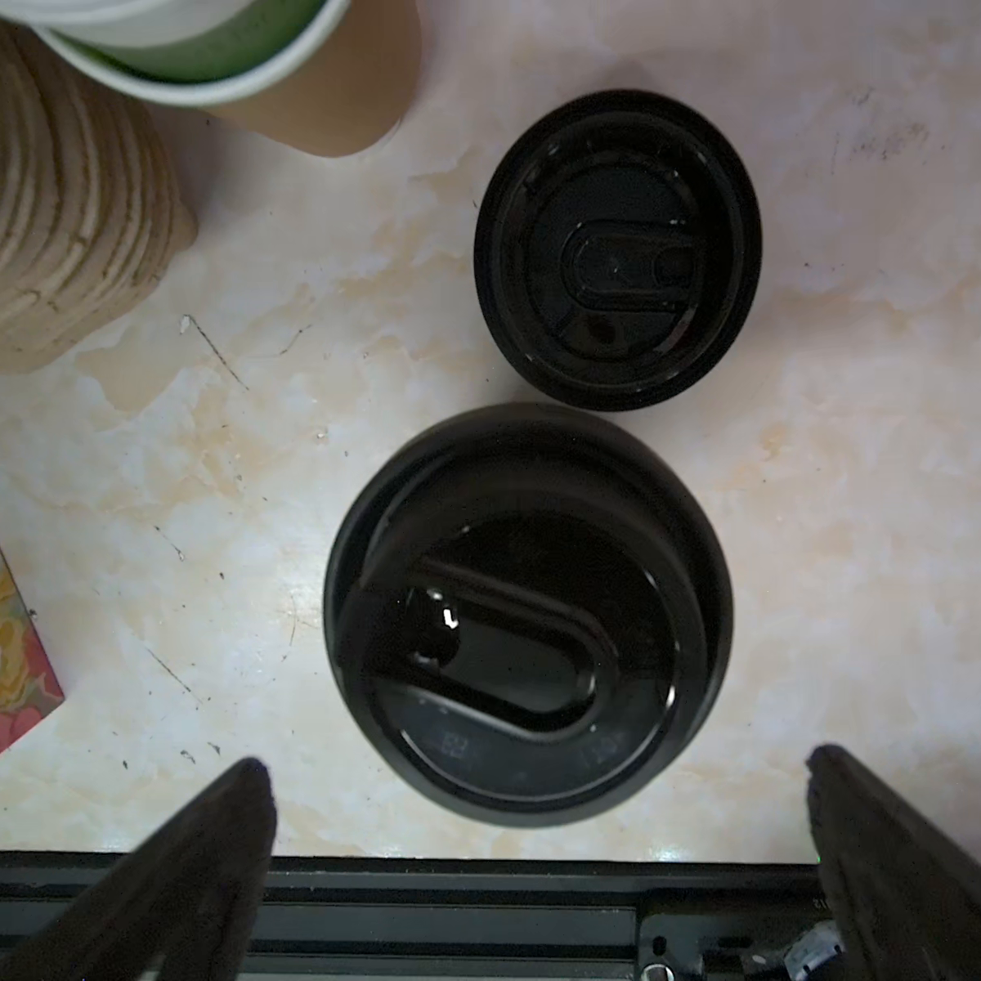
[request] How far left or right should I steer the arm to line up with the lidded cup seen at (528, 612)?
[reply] Left 3 mm.
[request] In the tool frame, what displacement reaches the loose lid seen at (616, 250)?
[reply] Right 24 mm / up 67 mm / forward 139 mm.
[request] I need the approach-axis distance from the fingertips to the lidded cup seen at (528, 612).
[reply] About 19 mm.
